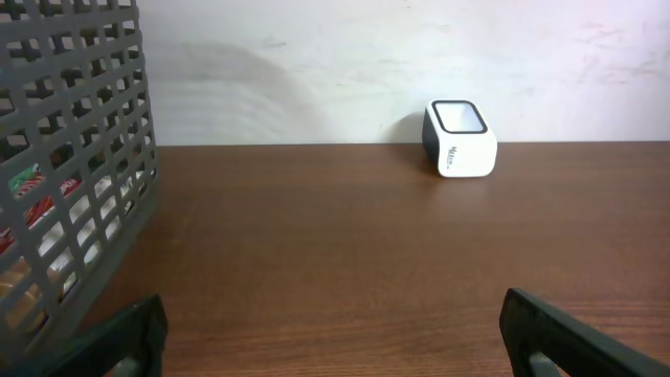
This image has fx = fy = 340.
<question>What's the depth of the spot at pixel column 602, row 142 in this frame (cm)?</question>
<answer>About 66.7 centimetres.</answer>
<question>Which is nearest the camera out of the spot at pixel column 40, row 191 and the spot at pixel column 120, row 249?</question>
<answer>The spot at pixel column 40, row 191.</answer>
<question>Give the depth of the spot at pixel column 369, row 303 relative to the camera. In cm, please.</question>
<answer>About 31.5 centimetres.</answer>
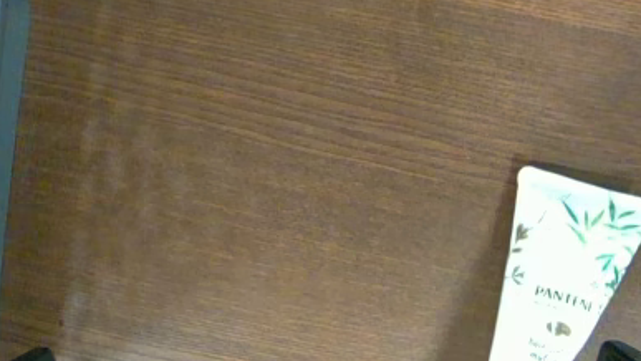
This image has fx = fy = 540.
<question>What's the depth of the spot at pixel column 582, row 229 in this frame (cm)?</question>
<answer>About 29.1 centimetres.</answer>
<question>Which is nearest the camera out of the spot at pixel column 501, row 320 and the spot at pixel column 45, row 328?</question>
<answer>The spot at pixel column 501, row 320.</answer>
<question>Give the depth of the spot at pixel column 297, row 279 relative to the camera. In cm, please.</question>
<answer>About 33.7 centimetres.</answer>
